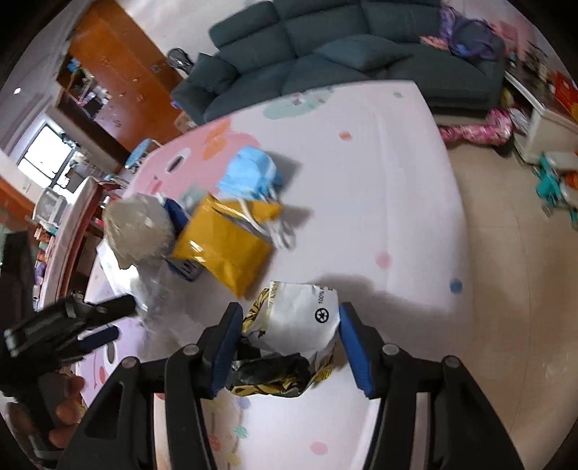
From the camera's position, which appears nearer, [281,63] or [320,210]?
[320,210]

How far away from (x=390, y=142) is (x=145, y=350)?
1.180 feet

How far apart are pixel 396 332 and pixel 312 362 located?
2.56 inches

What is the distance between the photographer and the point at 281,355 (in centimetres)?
9.9

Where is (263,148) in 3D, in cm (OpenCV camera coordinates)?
(-3.5, -12.9, 26.0)

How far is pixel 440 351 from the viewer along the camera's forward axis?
0.356 feet

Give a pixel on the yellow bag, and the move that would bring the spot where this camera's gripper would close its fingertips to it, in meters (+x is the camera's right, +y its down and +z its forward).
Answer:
(224, 242), offset (-0.055, -0.042, 0.045)

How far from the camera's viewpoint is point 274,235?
192 mm

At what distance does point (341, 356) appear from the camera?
13.4 centimetres

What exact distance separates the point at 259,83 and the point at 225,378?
1474mm

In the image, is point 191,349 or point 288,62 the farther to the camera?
point 288,62

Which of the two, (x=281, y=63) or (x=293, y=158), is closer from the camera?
(x=293, y=158)

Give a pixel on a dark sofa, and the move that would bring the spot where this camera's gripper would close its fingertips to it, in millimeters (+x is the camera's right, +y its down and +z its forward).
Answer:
(325, 62), offset (193, -1068, 753)

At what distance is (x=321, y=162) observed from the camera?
0.211m

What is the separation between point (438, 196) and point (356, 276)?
99mm

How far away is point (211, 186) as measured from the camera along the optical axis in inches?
10.57

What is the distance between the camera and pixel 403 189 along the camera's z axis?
0.540 feet

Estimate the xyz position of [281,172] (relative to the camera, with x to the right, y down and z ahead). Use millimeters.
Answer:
(-9, -82, 226)

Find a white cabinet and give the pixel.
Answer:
[542,123]

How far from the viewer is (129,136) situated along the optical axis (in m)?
2.017
